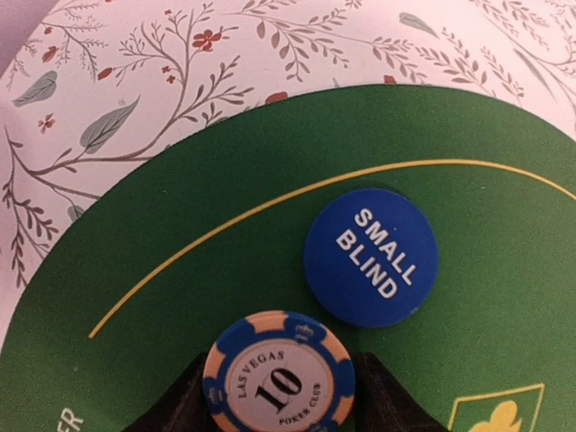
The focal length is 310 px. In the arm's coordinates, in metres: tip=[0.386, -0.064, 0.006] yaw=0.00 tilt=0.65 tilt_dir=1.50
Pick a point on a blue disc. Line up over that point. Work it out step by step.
Blue disc: at (371, 252)
Where the gripper would land: (286, 367)
Gap right in the picture: about 0.028 m
Gap up in the picture: about 0.039 m
Picture right, in the arm's axes = (cos(yaw), sin(yaw)) = (cos(0.00), sin(0.00)) = (1.000, 0.000)
Picture up, in the arm's axes = (-sin(yaw), cos(yaw)) = (0.000, 1.000)
Move = gap right * picture right + gap up * picture up = 0.028 * (1.000, 0.000) + 0.039 * (0.000, 1.000) = (0.028, 0.039) m
New position = tip + move = (0.386, -0.064) + (0.028, 0.039) = (0.414, -0.025) m
Length of the move = sqrt(0.028^2 + 0.039^2) = 0.048 m
Already lined up (within 0.02 m)? 0.048 >= 0.02, so no
